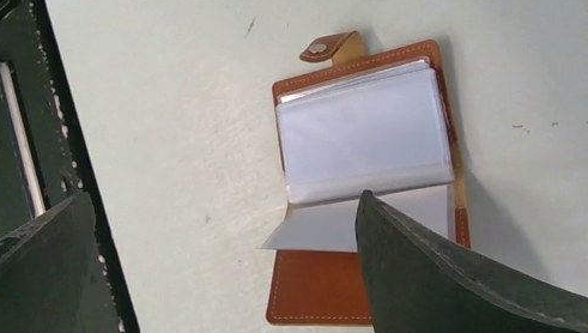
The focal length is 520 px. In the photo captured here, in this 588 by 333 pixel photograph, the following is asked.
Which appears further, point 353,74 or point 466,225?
point 353,74

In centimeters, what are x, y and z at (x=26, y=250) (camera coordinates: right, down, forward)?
(-5.2, 1.7, 9.5)

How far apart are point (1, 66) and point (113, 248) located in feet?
0.686

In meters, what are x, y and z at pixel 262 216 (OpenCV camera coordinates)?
(-0.021, 0.032, 0.339)

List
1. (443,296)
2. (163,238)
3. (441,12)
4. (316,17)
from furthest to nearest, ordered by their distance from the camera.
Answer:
(163,238), (316,17), (441,12), (443,296)

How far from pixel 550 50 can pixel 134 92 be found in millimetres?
272

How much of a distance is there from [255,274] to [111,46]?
21.2cm

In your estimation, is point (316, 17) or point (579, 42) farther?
point (316, 17)

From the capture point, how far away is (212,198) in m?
0.353

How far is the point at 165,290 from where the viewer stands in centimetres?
36.7

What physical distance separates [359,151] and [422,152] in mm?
34

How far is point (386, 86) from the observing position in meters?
0.296

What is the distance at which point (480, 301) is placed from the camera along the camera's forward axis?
3.25 inches

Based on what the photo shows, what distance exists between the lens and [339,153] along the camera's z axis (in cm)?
30.7

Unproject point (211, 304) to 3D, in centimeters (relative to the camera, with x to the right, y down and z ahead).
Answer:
(-5.7, 9.5, 35.2)

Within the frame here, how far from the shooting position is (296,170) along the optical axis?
1.045 ft

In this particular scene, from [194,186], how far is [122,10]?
15.5 cm

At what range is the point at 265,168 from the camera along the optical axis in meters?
0.338

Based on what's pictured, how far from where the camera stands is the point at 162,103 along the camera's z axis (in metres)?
0.372

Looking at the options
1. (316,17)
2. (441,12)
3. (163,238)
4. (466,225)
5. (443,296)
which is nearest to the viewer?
(443,296)

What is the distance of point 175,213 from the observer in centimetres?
36.5

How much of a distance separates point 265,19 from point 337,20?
5.0 centimetres

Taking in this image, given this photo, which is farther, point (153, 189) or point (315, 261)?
point (153, 189)
